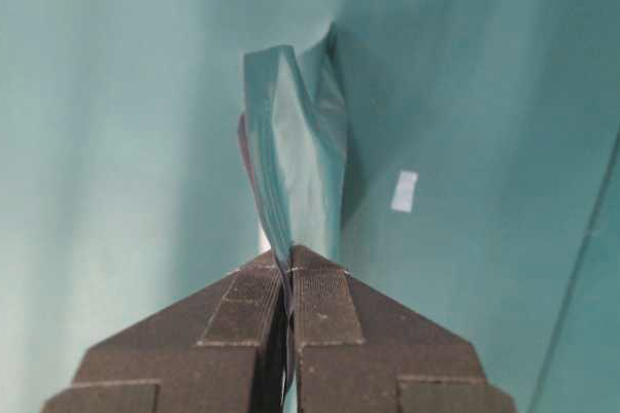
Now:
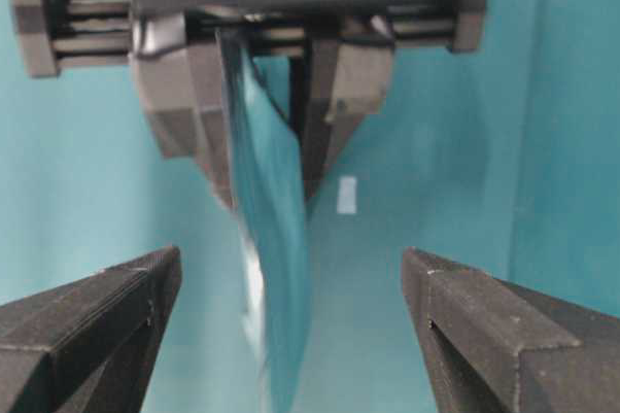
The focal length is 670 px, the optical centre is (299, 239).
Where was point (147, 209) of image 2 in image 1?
[176, 182]
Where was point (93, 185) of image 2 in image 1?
[119, 147]
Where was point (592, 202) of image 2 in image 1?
out of view
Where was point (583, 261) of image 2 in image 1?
out of view
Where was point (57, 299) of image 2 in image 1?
on the gripper
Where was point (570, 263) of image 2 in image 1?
out of view
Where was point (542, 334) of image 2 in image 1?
on the gripper
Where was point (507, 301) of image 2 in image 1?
on the gripper
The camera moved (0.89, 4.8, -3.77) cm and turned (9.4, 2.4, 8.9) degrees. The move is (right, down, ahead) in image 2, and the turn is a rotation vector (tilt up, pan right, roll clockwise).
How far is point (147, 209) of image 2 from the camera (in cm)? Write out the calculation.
Same point in image 1: (176, 182)
Lens distortion: small
Corrected for the turn = (176, 182) rotated by (-9.4, -2.4, -8.9) degrees = (148, 314)
Parallax in y = 314 − 209 = 105 px
Pixels from centre = 314 − 239 = 75 px
Depth = (focal length × move down − pixels from centre × move ahead) / parallax = (670 × 4.8 − 75 × (-3.77)) / 105 = (3216 − (-282.75)) / 105 = 3498.75 / 105 = 33.3 cm
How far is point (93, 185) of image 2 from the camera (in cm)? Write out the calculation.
Same point in image 1: (119, 147)
Lens distortion: small
Corrected for the turn = (119, 147) rotated by (-9.4, -2.4, -8.9) degrees = (86, 288)
Parallax in y = 288 − 185 = 103 px
Pixels from centre = 288 − 239 = 49 px
Depth = (focal length × move down − pixels from centre × move ahead) / parallax = (670 × 4.8 − 49 × (-3.77)) / 103 = (3216 − (-184.73)) / 103 = 3400.73 / 103 = 33.0 cm
